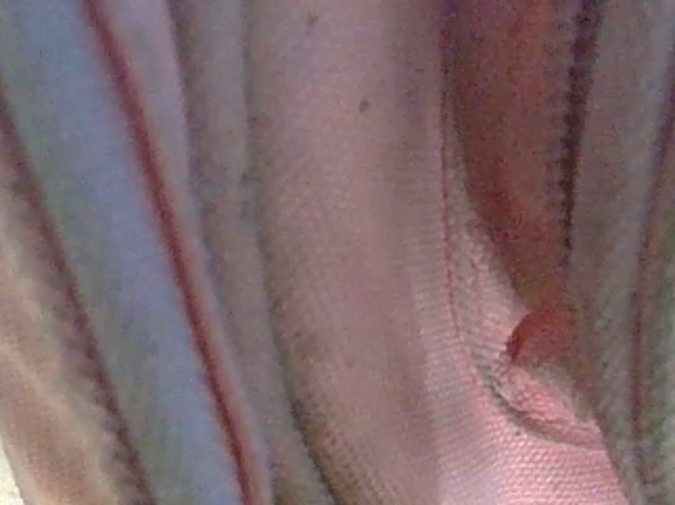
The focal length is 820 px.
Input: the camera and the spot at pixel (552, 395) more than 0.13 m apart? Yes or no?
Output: No
